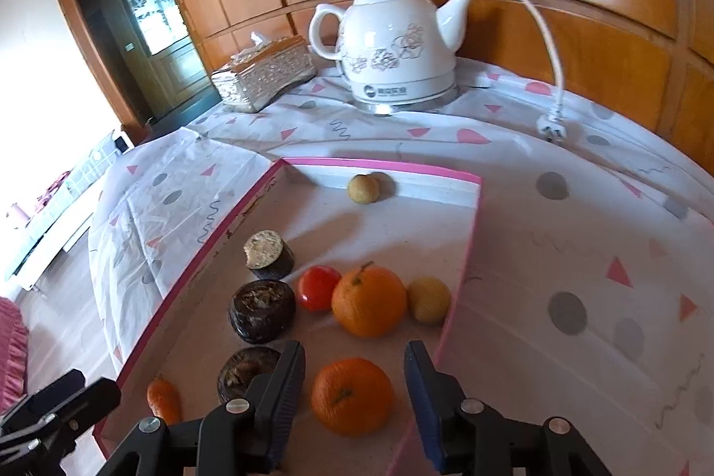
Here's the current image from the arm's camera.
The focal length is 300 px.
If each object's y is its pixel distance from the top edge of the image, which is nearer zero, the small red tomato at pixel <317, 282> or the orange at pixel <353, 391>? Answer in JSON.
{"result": "the small red tomato"}
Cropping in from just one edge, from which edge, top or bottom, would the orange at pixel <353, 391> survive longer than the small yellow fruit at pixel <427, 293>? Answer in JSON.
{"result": "top"}
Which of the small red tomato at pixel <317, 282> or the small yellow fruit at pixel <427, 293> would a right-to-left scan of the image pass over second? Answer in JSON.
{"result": "the small red tomato"}
